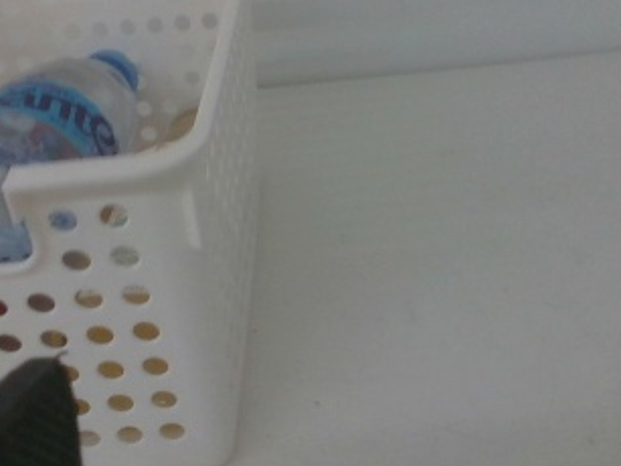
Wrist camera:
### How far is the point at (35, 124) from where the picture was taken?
36.2 cm

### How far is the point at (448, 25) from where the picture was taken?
61.8 cm

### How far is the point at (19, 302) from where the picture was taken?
28.2 cm

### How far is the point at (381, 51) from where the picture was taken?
62.7 cm

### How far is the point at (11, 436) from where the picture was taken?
9.8 cm

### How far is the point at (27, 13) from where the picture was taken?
48.0 cm

